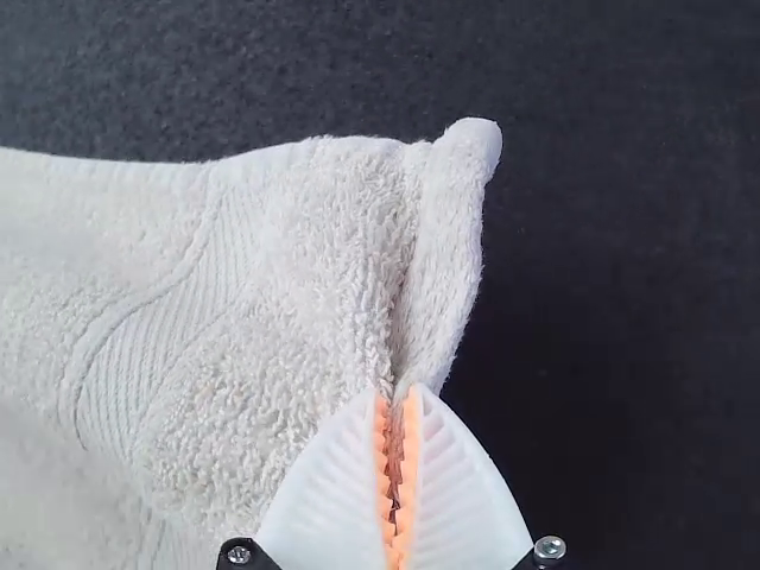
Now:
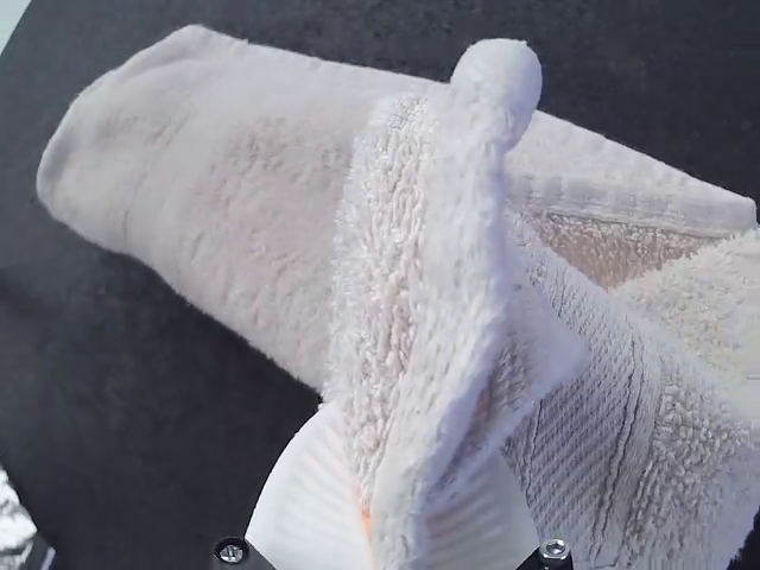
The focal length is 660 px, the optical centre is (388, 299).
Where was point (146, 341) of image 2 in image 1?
out of view
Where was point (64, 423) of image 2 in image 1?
out of view
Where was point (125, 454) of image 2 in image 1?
out of view
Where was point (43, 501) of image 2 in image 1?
out of view
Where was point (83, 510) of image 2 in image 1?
out of view
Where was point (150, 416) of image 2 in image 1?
out of view
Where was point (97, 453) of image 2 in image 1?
out of view
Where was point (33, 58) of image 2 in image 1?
out of view
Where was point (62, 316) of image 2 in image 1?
out of view
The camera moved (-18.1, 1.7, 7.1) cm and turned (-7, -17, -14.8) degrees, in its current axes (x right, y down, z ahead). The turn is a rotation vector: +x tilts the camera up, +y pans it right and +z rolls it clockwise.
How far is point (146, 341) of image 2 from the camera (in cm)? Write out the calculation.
Match in image 1: out of view, so can't triangulate
Depth by eye: about 26.5 cm
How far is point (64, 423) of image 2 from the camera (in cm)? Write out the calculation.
Match in image 1: out of view, so can't triangulate
Depth by eye: about 28.5 cm
